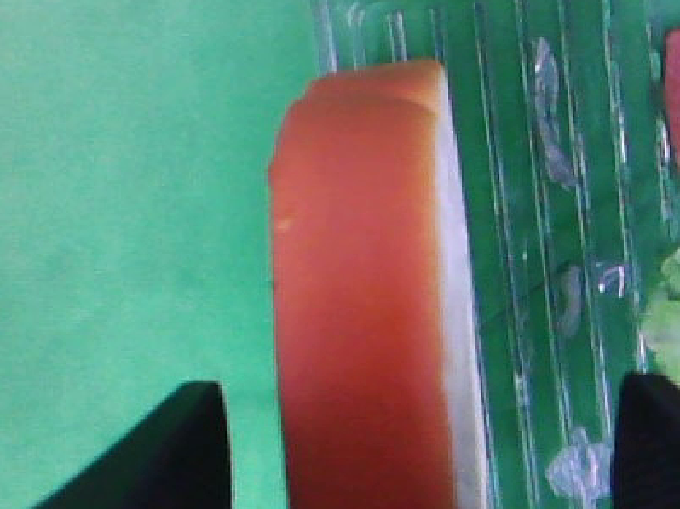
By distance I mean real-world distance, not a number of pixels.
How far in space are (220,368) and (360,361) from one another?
0.148 meters

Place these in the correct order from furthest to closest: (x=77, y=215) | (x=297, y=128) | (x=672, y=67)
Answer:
(x=77, y=215)
(x=672, y=67)
(x=297, y=128)

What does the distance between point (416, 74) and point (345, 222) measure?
28 mm

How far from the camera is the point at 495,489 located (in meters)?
0.234

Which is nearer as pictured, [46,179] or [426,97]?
[426,97]

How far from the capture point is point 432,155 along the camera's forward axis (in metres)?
0.099

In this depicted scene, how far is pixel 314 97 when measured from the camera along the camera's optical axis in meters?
0.103

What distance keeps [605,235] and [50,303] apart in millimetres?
149

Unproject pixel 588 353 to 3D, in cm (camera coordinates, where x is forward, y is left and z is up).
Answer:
(22.5, -6.7, -2.7)

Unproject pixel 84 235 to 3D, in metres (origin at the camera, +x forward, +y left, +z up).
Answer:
(0.229, 0.067, 0.005)

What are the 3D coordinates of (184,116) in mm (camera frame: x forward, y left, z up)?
(221, 40, 36)

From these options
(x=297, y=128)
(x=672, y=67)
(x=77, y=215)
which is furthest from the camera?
(x=77, y=215)

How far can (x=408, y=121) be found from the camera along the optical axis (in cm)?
9.9

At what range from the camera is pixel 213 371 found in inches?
9.19

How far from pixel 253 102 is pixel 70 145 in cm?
4.8

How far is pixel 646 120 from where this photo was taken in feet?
0.699

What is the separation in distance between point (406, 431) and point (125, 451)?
32 millimetres

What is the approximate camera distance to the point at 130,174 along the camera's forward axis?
225mm

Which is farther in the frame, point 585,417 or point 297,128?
point 585,417

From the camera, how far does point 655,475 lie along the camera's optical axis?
0.101 metres

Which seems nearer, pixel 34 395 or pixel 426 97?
pixel 426 97

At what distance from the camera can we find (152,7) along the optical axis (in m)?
0.217
